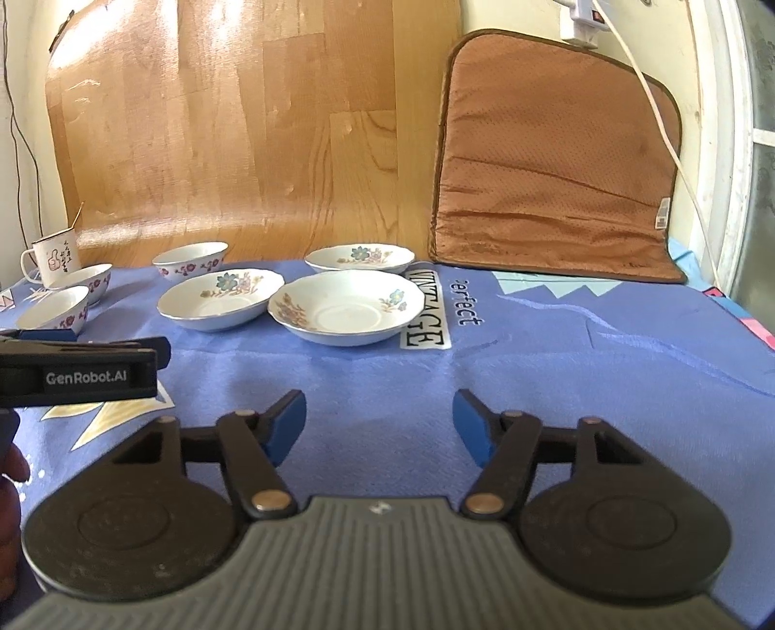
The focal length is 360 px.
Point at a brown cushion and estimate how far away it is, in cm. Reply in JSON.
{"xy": [555, 169], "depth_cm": 40.0}
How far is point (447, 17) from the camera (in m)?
0.340
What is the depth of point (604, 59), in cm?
31.5
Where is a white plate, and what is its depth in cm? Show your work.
Location: (380, 257)
Endpoints: (305, 257), (414, 259)
Size in pixels = √((414 − 305)² + (259 − 257)²) = 109 px
True size ≈ 11.9 cm
Distance = focal length × true size ÷ size in pixels = 360 × 11.9 ÷ 109 = 39.3 cm
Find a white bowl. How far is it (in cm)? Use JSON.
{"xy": [211, 303], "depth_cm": 31.4}
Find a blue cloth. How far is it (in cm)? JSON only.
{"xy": [655, 359], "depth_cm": 19.8}
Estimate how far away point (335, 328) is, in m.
0.265
